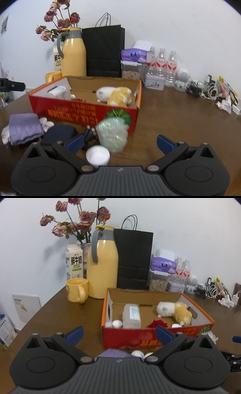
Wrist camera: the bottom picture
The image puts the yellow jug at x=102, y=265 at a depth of 42.4 cm.
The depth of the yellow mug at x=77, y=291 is 41.4 cm.
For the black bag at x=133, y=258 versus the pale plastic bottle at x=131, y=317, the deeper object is the black bag.
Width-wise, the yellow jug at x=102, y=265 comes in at 13.2 cm.
